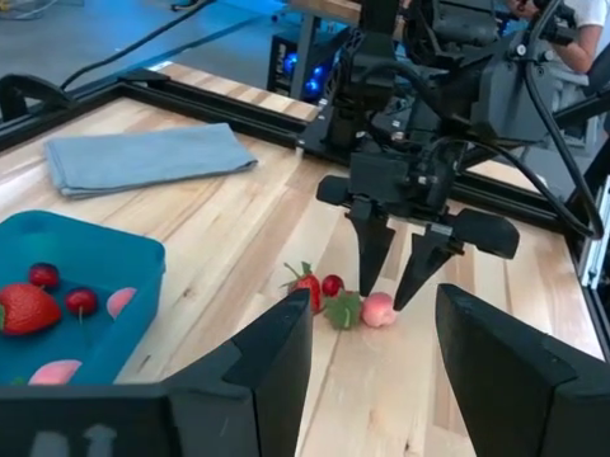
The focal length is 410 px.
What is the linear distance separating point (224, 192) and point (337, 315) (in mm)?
237

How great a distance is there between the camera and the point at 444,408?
33.8cm

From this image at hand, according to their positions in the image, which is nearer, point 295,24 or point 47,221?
point 47,221

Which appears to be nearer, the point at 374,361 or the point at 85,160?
the point at 374,361

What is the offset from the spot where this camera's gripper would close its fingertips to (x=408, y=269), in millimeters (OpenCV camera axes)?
(72, 16, 243)

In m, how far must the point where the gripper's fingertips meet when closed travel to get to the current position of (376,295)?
0.296

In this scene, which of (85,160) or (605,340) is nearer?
(605,340)

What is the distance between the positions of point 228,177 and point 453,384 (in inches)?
19.49

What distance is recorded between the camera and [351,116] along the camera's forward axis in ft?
1.938

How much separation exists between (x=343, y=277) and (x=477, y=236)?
171mm

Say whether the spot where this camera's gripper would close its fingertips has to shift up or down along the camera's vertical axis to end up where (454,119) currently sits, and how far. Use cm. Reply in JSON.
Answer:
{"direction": "up", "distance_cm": 10.3}

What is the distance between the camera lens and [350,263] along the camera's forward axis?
0.461 m

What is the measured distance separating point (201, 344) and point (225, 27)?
413.7 cm

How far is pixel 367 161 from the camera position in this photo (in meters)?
0.319

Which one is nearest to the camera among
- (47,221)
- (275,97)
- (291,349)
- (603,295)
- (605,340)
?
(291,349)

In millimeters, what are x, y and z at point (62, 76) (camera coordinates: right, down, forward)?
(-1477, -930, 2620)

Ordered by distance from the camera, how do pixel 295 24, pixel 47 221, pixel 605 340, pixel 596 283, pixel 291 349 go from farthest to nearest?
pixel 295 24, pixel 596 283, pixel 605 340, pixel 47 221, pixel 291 349

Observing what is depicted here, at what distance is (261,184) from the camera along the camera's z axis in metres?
0.556

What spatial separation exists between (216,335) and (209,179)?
0.244 metres

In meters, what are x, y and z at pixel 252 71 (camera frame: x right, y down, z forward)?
(-0.392, -1.184, 3.147)

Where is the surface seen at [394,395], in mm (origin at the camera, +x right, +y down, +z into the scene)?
(76, 141, 341)

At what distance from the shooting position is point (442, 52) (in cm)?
32.1

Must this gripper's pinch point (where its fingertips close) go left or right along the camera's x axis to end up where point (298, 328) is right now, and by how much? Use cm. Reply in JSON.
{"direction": "left", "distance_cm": 1.9}

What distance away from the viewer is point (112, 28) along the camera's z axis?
3456 mm

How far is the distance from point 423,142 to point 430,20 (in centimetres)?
9.9

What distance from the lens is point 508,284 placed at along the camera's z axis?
1.566 ft

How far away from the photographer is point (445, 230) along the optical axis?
1.085 feet
